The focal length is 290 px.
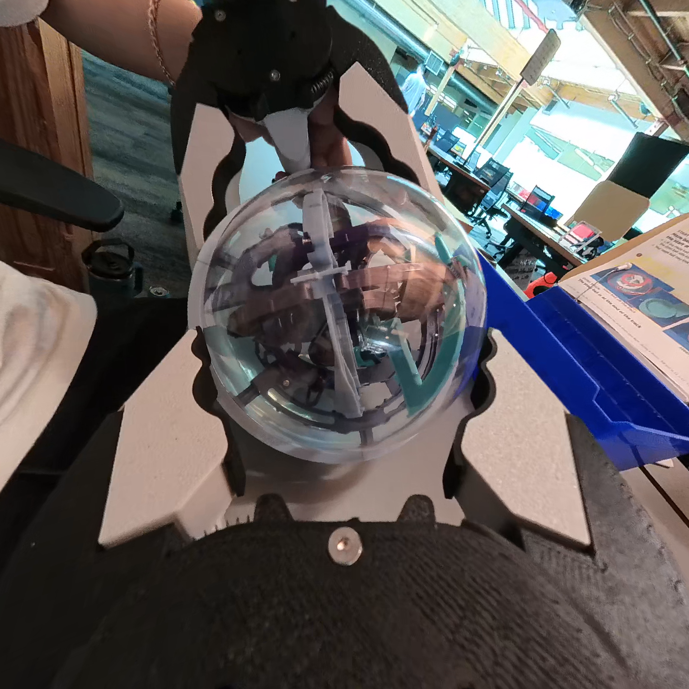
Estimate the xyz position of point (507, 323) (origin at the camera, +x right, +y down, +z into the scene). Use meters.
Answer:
(0.180, -0.024, 0.320)

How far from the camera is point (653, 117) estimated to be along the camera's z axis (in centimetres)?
478.9

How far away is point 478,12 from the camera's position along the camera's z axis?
15.001ft

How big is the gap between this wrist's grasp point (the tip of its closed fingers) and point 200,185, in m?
0.110

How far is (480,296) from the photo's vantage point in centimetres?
12.9

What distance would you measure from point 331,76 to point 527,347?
28.1cm

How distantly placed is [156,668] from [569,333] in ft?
1.811

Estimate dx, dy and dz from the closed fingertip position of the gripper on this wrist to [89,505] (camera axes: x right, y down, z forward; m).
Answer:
(-0.052, 0.047, -0.094)

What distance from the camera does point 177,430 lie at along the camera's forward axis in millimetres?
75

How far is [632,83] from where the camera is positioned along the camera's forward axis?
14.634 ft

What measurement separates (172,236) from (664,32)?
639.9cm

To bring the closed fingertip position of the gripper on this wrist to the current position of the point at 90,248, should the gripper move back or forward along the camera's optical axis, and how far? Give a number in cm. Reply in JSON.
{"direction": "forward", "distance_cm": 59.0}

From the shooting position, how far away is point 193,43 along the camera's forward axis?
15.7cm

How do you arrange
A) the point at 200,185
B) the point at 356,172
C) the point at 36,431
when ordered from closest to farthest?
the point at 356,172, the point at 200,185, the point at 36,431

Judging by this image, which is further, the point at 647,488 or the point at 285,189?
the point at 647,488

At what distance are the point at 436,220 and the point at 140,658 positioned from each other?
15.0 cm

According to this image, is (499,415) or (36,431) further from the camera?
(36,431)

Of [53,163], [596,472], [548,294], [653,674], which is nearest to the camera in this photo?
[653,674]

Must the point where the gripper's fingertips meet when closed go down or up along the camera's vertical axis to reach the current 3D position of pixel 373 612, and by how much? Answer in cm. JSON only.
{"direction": "down", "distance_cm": 5.4}

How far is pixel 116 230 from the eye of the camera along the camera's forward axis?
1258 mm

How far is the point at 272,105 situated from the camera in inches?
6.69

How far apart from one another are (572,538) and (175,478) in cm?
8.1

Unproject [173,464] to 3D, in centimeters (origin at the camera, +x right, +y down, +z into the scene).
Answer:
(-3.9, 2.8, 6.7)

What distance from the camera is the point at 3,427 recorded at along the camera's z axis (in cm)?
17.8

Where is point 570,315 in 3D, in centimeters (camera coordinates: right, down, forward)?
(35.0, -4.5, 44.8)

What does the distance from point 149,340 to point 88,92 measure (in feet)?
9.783

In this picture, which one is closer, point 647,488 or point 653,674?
point 653,674
